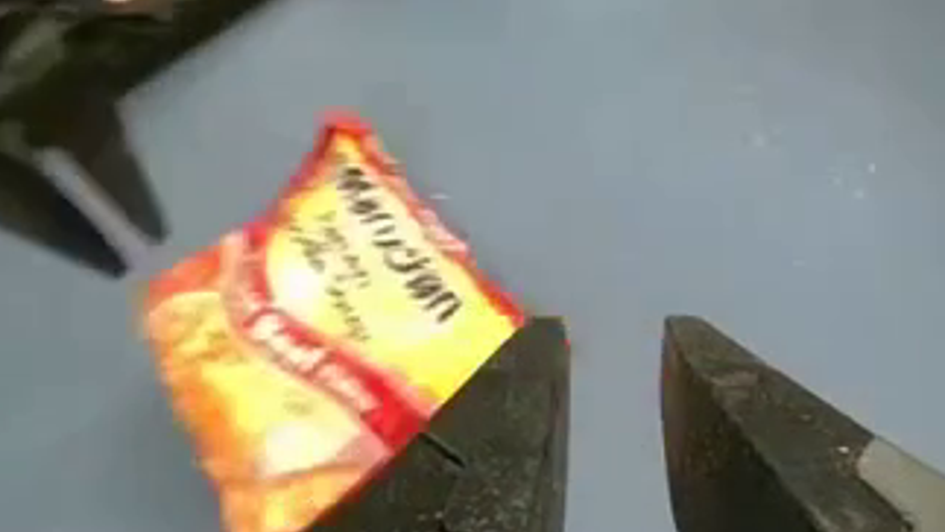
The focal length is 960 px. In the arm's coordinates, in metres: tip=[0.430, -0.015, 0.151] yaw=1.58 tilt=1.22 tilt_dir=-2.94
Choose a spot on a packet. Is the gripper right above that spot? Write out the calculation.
Packet: at (329, 343)
Where the gripper would land: below the image
Gap right in the image ~ -0.133 m
Gap up in the image ~ 0.116 m
Image right, in the arm's axes = (cos(yaw), sin(yaw)) = (cos(1.58), sin(1.58)) = (-0.009, 1.000)
Image up, in the arm's axes = (-sin(yaw), cos(yaw)) = (-1.000, -0.009)
Move = gap right * image right + gap up * image up = -0.133 * (-0.009, 1.000) + 0.116 * (-1.000, -0.009) = (-0.115, -0.134) m
New position = tip + move = (0.430, -0.015) + (-0.115, -0.134) = (0.315, -0.149) m
Length of the move = sqrt((-0.115)**2 + (-0.134)**2) = 0.177 m
Lined up (within 0.02 m)? 0.177 >= 0.02, so no
